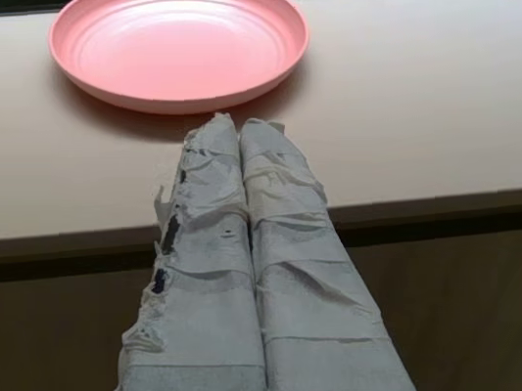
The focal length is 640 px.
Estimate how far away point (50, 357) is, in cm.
43.5
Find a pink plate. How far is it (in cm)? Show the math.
Location: (177, 41)
Endpoints: (50, 42), (307, 42)
Apparent span = 307 − 50 = 257 px
True span ≈ 19.1 cm
Distance from the camera = focal length × true span / apparent span = 640 × 19.1 / 257 = 47.6 cm
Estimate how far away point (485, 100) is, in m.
0.455
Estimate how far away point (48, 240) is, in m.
0.367
